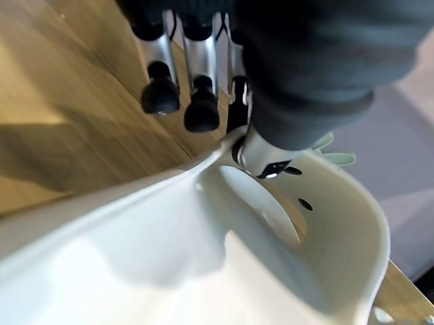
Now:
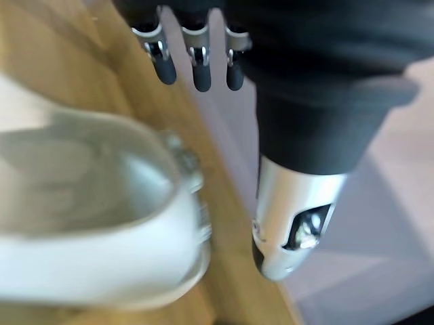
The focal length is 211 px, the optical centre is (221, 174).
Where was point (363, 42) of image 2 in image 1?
on the gripper
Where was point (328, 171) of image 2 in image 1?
on the gripper
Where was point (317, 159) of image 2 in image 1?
on the gripper
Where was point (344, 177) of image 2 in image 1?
on the gripper
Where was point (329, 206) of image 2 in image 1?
on the gripper
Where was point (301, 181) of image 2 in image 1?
moved
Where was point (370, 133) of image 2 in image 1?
on the gripper
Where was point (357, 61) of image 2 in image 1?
on the gripper
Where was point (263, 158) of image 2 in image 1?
on the gripper
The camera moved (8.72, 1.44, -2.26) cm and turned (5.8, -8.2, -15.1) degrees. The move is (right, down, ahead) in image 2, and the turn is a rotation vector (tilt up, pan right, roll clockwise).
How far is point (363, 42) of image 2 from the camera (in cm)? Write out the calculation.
Match in image 1: it moves with the camera, so can't triangulate
Depth by eye ≈ 4.5 cm
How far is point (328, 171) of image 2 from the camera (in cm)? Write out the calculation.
Match in image 1: it moves with the camera, so can't triangulate
Depth by eye ≈ 6.8 cm
